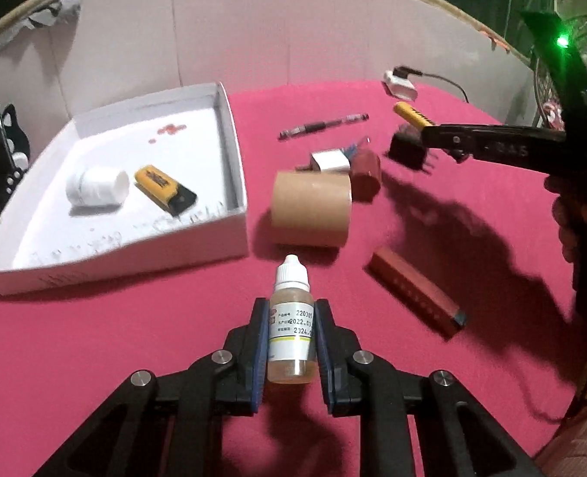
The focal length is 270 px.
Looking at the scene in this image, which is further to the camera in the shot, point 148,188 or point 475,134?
point 148,188

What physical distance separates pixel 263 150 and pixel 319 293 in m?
0.177

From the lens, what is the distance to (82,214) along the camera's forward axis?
198 millimetres

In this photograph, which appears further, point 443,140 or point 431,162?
point 431,162

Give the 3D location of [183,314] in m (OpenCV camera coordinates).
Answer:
(-0.067, 0.047, 0.149)

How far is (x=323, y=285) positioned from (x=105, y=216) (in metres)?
0.197

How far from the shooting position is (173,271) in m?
0.170

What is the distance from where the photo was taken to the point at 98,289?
15.2 centimetres

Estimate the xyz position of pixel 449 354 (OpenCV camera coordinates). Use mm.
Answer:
(99, 73, 137)

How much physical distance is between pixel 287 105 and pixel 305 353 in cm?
37.0

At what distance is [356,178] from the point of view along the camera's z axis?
0.705 feet

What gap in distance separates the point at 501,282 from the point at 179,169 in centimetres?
31.7

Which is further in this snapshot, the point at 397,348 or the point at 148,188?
the point at 148,188

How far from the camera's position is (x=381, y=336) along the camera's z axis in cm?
14.7

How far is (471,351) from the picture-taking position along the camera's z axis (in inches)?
5.38

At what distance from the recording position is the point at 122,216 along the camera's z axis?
199 millimetres

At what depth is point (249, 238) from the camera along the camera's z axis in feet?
0.634
